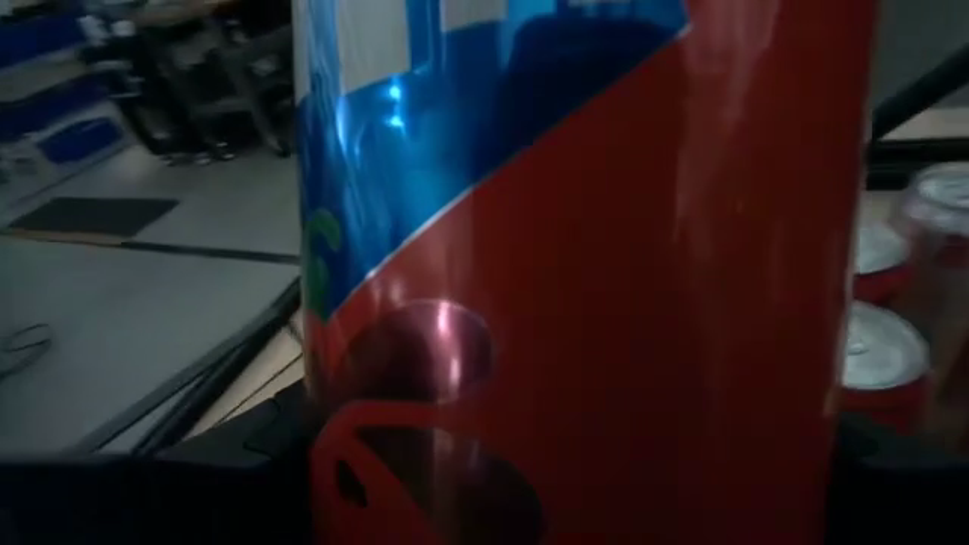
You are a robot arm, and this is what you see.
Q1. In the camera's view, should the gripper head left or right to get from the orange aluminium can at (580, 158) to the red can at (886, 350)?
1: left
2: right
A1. 2

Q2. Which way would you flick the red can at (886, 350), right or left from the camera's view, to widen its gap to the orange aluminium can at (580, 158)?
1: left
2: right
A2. 2

